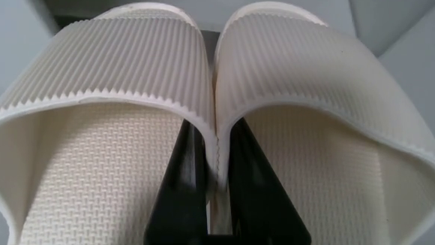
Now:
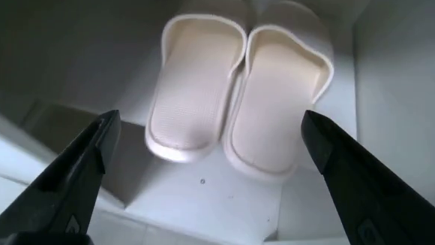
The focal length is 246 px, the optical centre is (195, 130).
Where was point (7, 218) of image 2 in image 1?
on the gripper
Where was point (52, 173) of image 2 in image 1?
on the gripper
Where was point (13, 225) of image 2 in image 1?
on the gripper
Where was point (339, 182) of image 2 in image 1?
on the gripper
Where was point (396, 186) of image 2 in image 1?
on the gripper
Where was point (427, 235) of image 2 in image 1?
on the gripper
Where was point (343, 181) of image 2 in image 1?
on the gripper
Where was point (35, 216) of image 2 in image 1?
on the gripper
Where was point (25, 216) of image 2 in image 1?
on the gripper
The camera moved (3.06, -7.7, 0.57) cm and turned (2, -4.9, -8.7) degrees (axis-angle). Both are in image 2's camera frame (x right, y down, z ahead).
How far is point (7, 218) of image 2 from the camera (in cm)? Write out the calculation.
Same point in image 1: it moves with the camera, so can't triangulate
Depth: about 6.6 cm
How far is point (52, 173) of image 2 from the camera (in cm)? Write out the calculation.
Same point in image 1: it moves with the camera, so can't triangulate
Depth: about 8.0 cm
